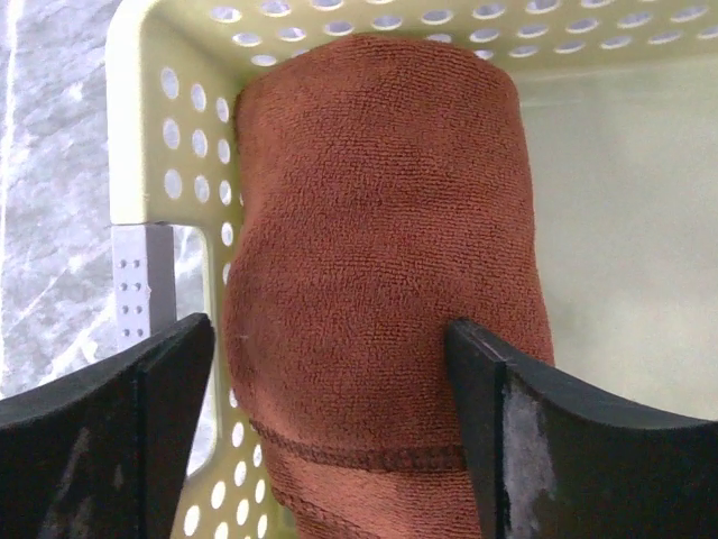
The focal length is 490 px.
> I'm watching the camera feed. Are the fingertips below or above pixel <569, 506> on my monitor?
above
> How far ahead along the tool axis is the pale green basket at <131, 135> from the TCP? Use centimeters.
2.8 cm
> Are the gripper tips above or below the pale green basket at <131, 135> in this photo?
below
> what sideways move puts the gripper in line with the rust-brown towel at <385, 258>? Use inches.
right by 0.7 in
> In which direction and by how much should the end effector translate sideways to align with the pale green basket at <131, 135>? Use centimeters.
left by 5.2 cm
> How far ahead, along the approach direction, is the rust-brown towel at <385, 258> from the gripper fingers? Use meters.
0.011 m
